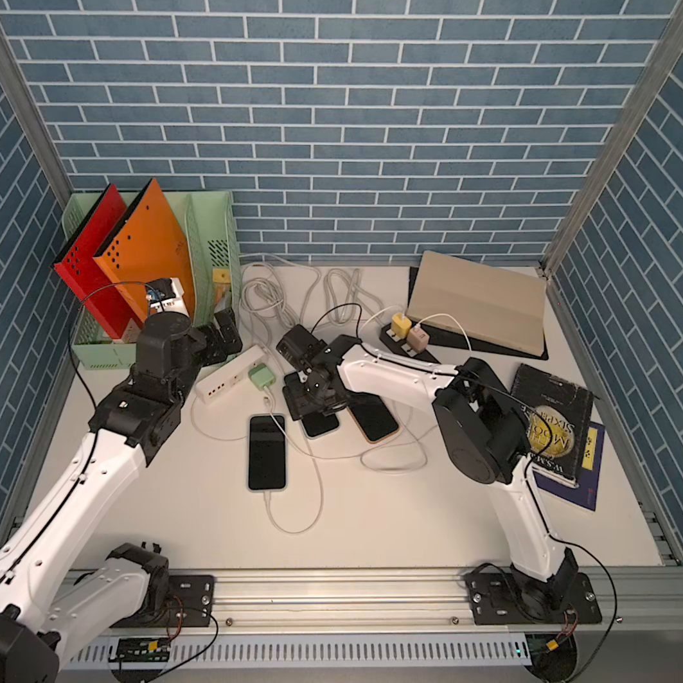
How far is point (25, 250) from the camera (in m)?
0.947
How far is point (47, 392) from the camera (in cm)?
103.7
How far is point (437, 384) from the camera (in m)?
0.584
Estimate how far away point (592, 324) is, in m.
1.112
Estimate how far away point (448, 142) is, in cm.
100.3
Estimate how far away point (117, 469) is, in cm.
49.3
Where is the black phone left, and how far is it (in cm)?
(266, 440), 91.6 cm
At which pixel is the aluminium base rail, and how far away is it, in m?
(249, 603), 0.765 m
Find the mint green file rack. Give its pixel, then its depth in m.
(79, 206), 1.003 m
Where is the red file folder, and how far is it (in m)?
(76, 261), 0.842 m
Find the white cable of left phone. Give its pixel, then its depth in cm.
(315, 461), 90.5 cm
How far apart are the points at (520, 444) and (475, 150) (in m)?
0.671
